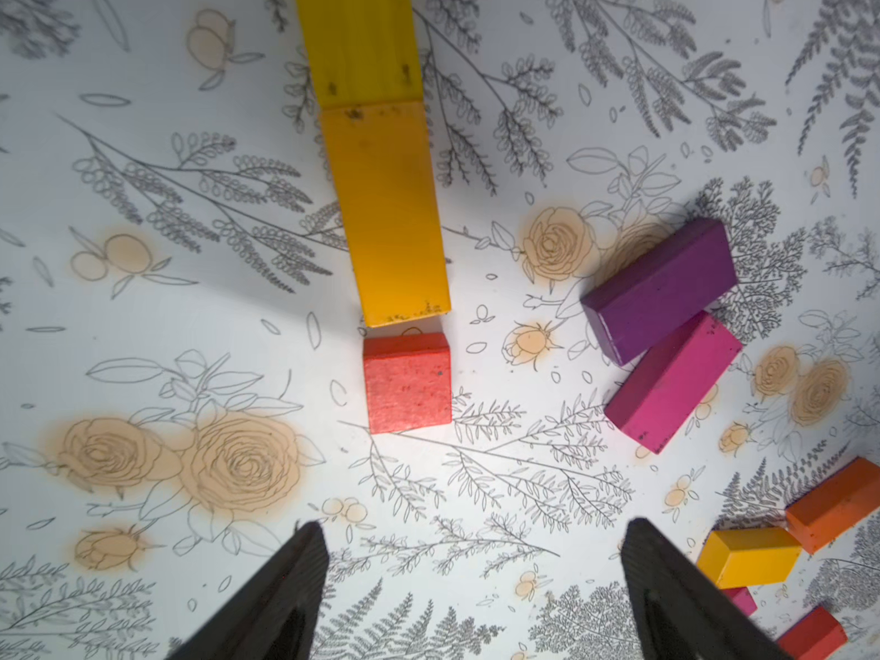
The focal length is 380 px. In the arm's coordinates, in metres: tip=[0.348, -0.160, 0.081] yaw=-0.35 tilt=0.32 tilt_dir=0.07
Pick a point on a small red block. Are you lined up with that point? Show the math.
Small red block: pixel (407, 381)
Spot straight below the gripper: (432, 425)
Gap right in the image ~ -0.008 m
Gap up in the image ~ 0.018 m
Image right, in the arm's axes = (cos(yaw), sin(yaw)) = (cos(-0.35), sin(-0.35)) = (0.939, -0.343)
Image up, in the arm's axes = (-sin(yaw), cos(yaw)) = (0.343, 0.939)
Move = gap right * image right + gap up * image up = -0.008 * (0.939, -0.343) + 0.018 * (0.343, 0.939) = (-0.001, 0.020) m
New position = tip + move = (0.348, -0.160) + (-0.001, 0.020) = (0.347, -0.140) m
Distance to move = sqrt((-0.001)**2 + 0.020**2) = 0.02002 m
Lined up (within 0.02 m)? 0.02002 >= 0.02, so no
